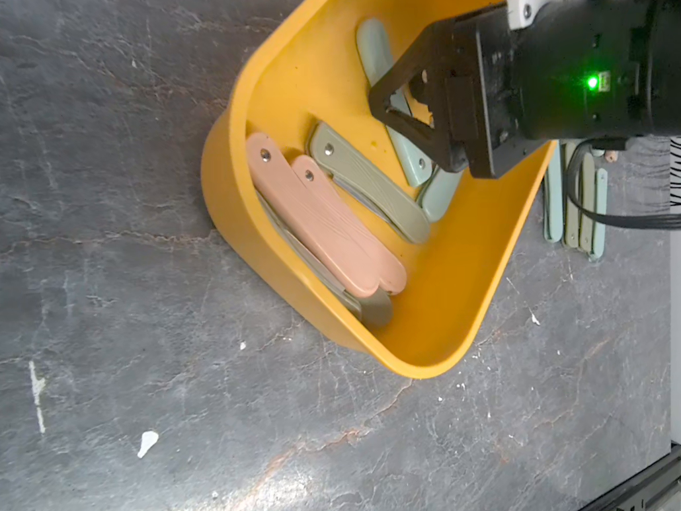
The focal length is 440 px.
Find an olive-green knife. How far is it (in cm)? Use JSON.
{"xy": [369, 182], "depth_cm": 26.6}
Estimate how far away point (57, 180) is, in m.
0.17
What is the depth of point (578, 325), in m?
0.47
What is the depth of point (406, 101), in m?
0.27
